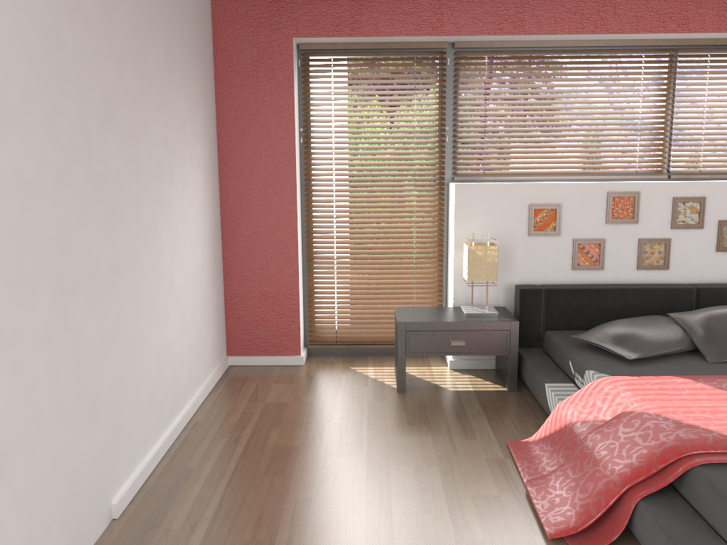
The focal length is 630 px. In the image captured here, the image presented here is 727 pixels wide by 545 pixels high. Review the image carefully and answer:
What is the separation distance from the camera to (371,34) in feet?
12.8

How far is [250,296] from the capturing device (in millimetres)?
4165

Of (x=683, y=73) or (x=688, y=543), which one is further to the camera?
(x=683, y=73)

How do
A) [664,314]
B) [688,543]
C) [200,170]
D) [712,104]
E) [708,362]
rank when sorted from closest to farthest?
[688,543] → [708,362] → [200,170] → [664,314] → [712,104]

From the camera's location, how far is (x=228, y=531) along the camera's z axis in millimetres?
2278

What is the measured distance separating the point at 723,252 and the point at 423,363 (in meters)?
2.03

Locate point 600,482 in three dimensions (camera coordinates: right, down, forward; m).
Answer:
(0.85, 0.75, 2.25)

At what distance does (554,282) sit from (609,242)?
0.42 metres

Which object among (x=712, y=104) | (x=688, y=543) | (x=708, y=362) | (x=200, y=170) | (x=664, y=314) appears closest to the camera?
(x=688, y=543)

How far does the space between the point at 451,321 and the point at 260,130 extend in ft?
5.56

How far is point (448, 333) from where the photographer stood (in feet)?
11.9

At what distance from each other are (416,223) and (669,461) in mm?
2482

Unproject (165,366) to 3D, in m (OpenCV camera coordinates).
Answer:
(-0.94, 0.44, 2.98)

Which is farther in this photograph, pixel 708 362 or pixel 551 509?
pixel 708 362

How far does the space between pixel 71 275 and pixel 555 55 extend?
3.35 metres

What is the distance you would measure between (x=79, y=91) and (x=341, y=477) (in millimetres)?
1800

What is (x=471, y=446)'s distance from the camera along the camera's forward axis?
2.97 meters

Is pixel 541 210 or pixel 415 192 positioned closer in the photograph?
pixel 541 210

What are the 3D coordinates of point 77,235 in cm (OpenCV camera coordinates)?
(-95, -12, 210)

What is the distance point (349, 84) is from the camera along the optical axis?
13.7 ft

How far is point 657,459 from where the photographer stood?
7.10 ft

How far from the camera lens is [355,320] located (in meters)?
4.38

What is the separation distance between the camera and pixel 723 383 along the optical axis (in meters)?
2.78
